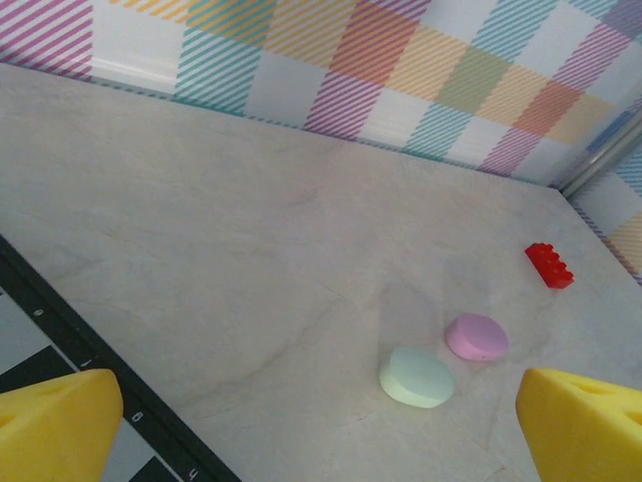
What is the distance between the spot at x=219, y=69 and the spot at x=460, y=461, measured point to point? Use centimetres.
47 cm

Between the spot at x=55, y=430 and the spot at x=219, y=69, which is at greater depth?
the spot at x=219, y=69

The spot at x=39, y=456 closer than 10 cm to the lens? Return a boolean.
true

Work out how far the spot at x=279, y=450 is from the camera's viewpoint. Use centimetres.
25 cm

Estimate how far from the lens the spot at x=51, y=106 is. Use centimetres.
37 cm

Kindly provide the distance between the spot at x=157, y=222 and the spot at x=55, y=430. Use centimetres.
28 cm

